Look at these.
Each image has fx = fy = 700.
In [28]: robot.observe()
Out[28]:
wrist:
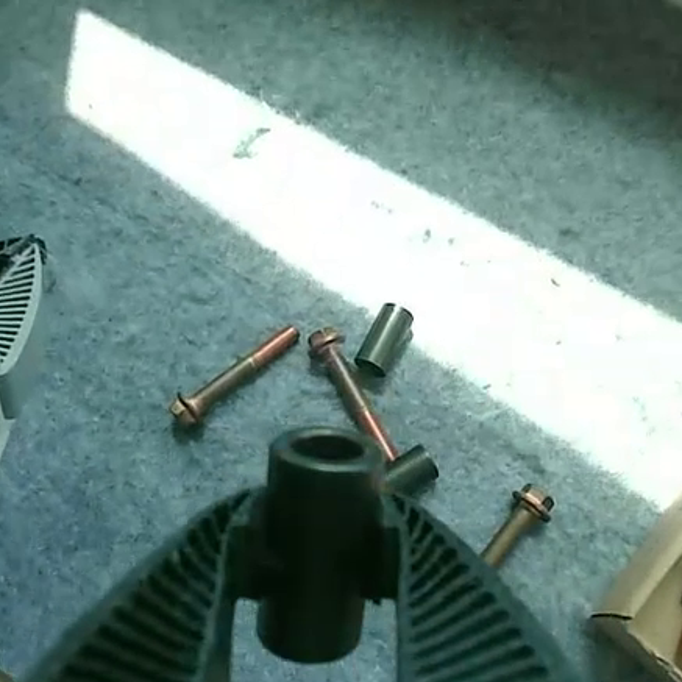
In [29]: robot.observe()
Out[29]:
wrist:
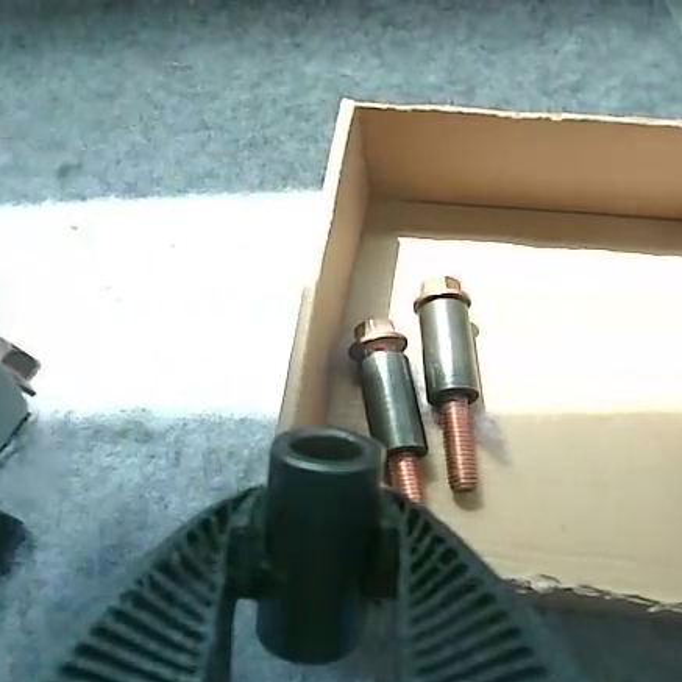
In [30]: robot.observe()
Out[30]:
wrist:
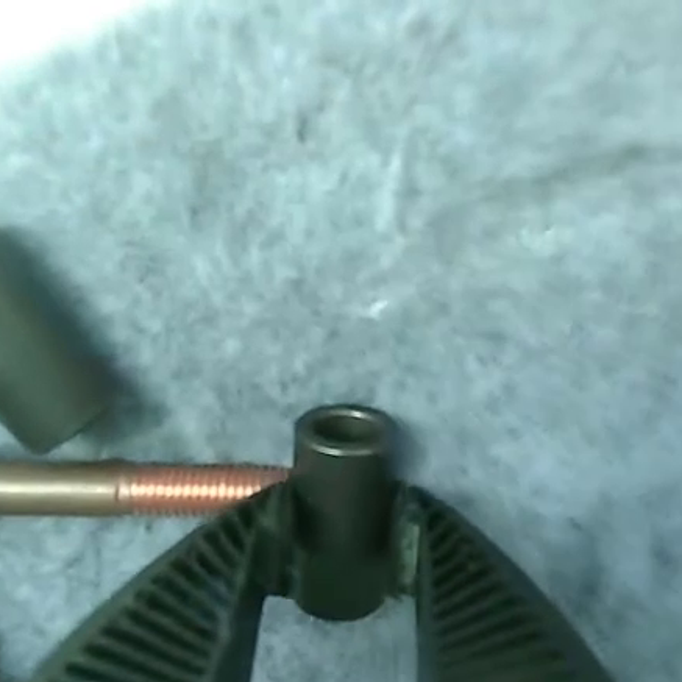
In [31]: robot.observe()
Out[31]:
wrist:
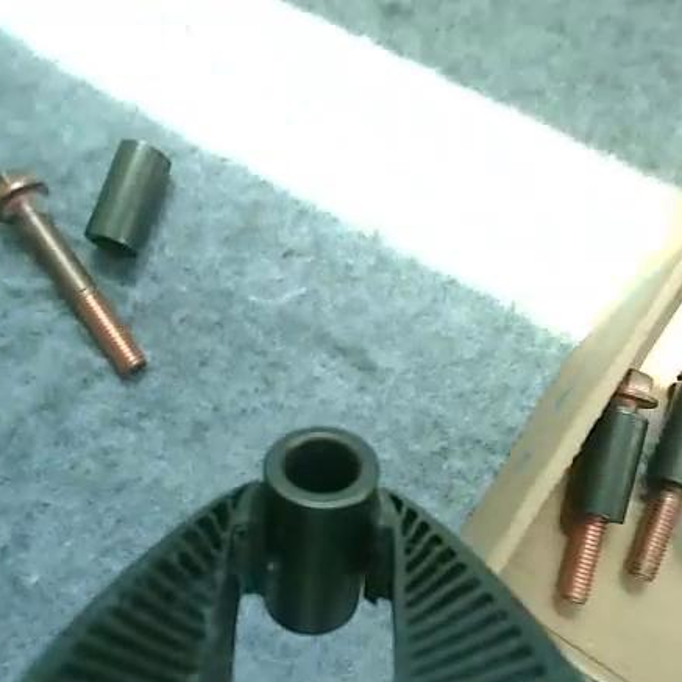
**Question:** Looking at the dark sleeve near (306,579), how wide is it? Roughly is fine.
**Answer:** about 19 mm

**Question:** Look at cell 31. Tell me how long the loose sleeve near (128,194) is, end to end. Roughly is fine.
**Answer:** about 36 mm

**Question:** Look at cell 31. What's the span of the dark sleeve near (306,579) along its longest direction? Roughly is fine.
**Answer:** about 39 mm

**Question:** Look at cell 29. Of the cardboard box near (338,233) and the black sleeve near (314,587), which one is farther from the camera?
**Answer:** the cardboard box

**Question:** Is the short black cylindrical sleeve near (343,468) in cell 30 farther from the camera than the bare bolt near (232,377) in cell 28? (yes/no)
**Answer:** no

